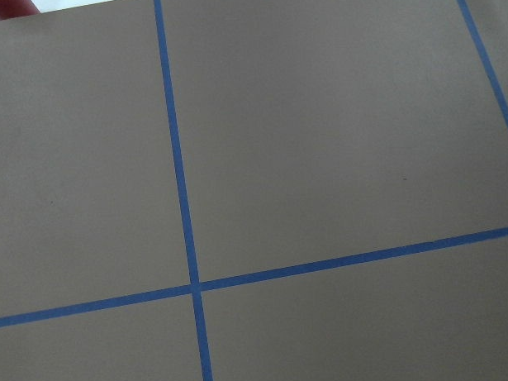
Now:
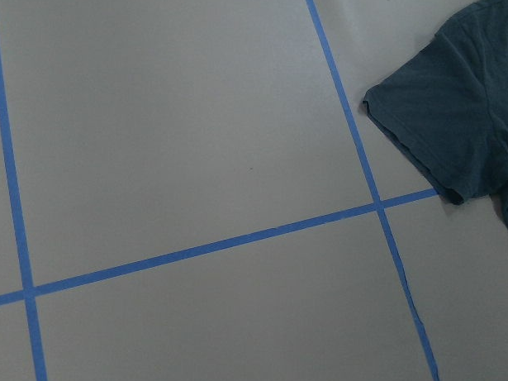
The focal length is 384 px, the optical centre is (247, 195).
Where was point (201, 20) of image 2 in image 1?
[353, 31]
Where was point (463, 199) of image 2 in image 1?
out of view
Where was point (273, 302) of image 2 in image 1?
[431, 319]
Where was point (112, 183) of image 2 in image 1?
[269, 189]
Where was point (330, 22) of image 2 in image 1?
[488, 28]
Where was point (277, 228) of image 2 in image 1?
[433, 242]
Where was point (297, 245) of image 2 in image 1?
[456, 260]
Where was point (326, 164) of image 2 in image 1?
[487, 177]
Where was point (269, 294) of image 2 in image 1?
[426, 310]
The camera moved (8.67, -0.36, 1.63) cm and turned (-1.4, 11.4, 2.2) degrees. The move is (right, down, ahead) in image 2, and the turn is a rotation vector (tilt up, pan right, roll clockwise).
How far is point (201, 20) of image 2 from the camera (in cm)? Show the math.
Match in image 1: (353, 31)
Lens distortion: small
With the camera's turn undone = (353, 31) rotated by (1.4, -11.4, -2.2) degrees = (268, 23)
Disparity in x = 268 − 201 = 67 px
Pixels from centre = 268 − 247 = 21 px
Depth = (focal length × move right − pixels from centre × move ahead) / disparity = (384 × 8.67 − 21 × 1.63) / 67 = (3329.28 − 34.23) / 67 = 3295.05 / 67 = 49.2 cm
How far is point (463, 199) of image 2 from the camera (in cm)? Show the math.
Match in image 1: out of view, so can't triangulate
Estimated depth ≈ 47.5 cm
